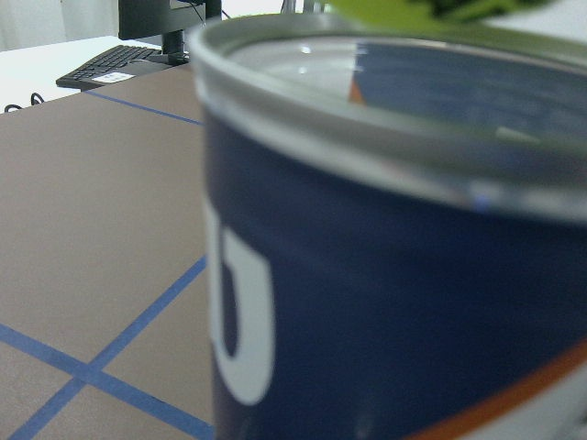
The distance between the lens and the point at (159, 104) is 667 millimeters.
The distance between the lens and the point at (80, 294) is 304 millimeters.
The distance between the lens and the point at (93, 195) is 417 millimeters.
